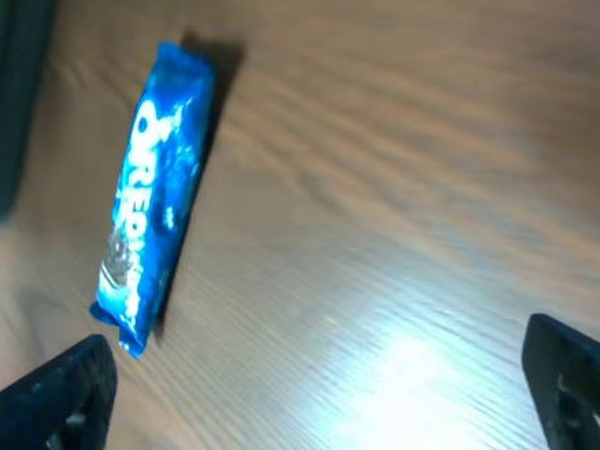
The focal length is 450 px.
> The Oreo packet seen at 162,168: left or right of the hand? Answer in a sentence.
To line up with the Oreo packet seen at 162,168, the gripper must shift left.
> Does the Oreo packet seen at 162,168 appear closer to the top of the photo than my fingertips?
Yes.
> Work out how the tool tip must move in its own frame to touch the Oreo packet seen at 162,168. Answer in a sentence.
In the end effector's own frame, reaching the Oreo packet seen at 162,168 takes a move of 0.087 m left, 0.021 m down and 0.177 m forward.
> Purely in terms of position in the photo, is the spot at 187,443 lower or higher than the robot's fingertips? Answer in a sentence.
The spot at 187,443 is lower in the photo.
